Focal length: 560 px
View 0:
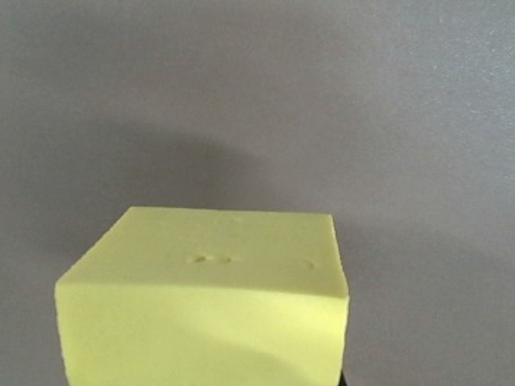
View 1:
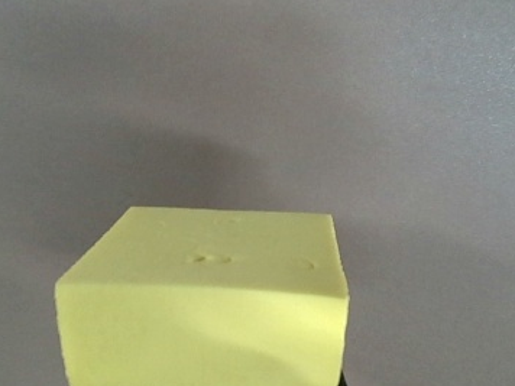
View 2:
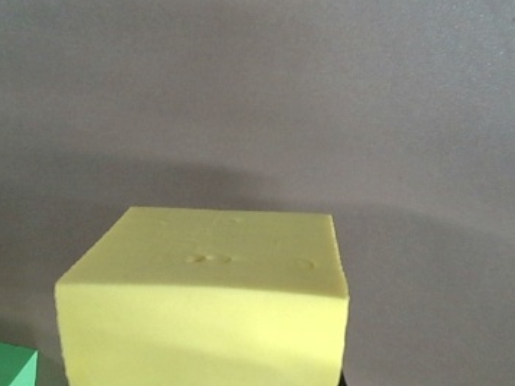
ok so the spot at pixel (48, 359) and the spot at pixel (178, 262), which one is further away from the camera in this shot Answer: spot at pixel (48, 359)
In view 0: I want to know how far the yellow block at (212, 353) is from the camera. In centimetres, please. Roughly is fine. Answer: 12
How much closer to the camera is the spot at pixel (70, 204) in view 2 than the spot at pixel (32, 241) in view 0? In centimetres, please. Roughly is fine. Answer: 4
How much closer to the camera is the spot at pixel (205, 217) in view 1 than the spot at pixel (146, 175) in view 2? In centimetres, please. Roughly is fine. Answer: 6
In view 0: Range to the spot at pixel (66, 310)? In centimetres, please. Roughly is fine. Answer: 12
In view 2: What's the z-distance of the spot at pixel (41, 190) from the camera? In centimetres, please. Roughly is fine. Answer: 23
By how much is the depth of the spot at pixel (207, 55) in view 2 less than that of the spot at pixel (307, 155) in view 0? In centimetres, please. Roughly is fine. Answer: 3
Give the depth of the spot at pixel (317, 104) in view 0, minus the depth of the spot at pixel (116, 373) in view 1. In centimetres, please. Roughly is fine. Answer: 12
